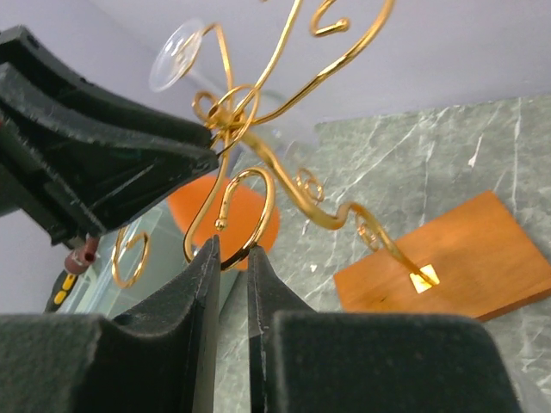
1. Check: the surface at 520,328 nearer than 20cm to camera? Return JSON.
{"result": false}
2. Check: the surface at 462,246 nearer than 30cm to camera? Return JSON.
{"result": false}
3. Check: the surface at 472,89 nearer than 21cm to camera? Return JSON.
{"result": false}
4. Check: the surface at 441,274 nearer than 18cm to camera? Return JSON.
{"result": false}
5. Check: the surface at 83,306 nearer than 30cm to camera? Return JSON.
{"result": false}
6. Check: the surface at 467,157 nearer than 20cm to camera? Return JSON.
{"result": false}
